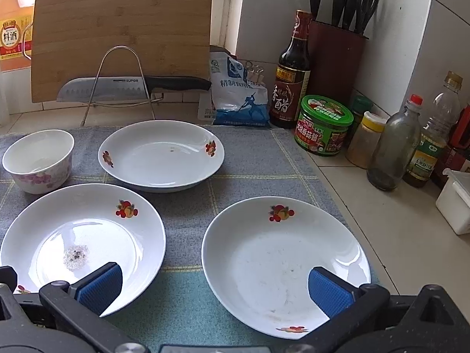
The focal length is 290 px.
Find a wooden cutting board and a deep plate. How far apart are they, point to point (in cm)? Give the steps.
Wooden cutting board: pixel (158, 14), depth ≈ 46.8 cm
Deep plate: pixel (158, 156), depth ≈ 44.1 cm
Offset in the image plane ≈ 29.0 cm
Depth offset = 46.8 − 44.1 = 2.7 cm
Distance = √(offset in the image plane² + depth offset²) = √(29.0² + 2.7²) = 29.1 cm
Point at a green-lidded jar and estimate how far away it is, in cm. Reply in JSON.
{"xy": [324, 121], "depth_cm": 46.8}
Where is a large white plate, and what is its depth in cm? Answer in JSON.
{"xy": [78, 228], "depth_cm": 31.3}
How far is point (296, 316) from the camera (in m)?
0.261
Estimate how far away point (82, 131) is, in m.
0.491
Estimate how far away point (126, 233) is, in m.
0.317
